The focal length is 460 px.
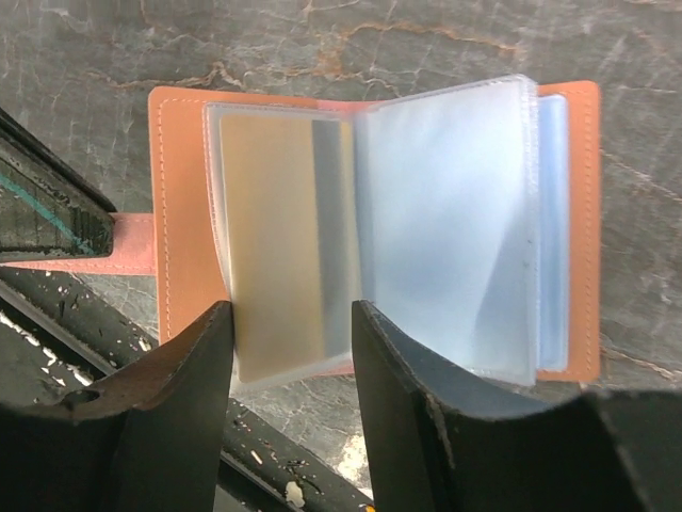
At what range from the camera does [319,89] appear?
0.179 meters

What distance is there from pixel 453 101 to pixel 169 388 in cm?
11.8

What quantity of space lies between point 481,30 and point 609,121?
5.5cm

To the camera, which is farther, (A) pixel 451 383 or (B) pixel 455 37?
(B) pixel 455 37

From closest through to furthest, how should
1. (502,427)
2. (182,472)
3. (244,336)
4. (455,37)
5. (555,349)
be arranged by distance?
(502,427)
(182,472)
(244,336)
(555,349)
(455,37)

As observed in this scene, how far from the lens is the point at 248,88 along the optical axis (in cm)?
18.2

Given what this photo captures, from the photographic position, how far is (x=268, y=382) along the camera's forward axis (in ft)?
0.448

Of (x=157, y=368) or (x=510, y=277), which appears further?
(x=510, y=277)

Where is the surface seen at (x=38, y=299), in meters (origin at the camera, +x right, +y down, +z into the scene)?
(-0.144, 0.021, 0.206)

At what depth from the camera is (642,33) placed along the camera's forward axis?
0.550 ft

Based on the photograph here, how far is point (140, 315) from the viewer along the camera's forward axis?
0.189m

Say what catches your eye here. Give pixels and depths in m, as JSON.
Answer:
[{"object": "card holder", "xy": [178, 192], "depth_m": 0.137}, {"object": "tan credit card", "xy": [274, 235], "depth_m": 0.134}]

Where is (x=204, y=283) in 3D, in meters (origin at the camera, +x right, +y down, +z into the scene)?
(-0.042, 0.008, 0.138)

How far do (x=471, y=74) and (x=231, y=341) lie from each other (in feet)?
0.422

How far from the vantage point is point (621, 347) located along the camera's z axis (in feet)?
0.571

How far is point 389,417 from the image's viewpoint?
8.9 centimetres

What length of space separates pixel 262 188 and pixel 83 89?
4.73 inches

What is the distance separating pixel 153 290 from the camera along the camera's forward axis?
0.189m
